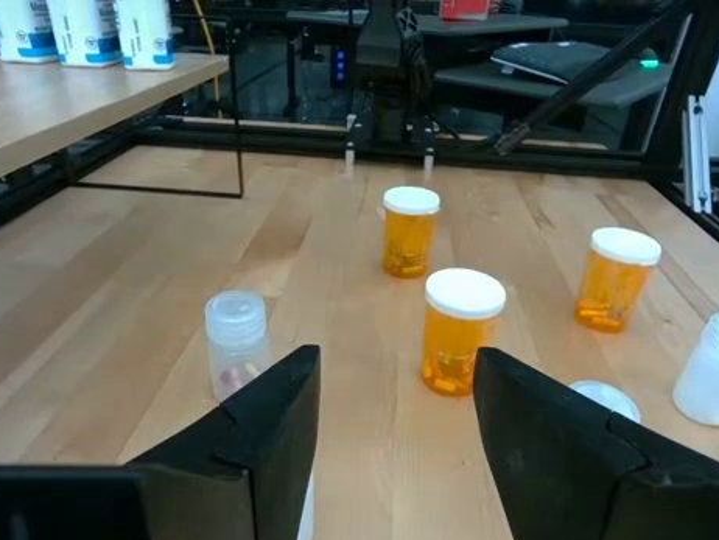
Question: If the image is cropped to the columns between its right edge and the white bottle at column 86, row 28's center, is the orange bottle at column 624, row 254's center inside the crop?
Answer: Yes.

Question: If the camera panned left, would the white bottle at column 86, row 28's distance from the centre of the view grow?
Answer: No.

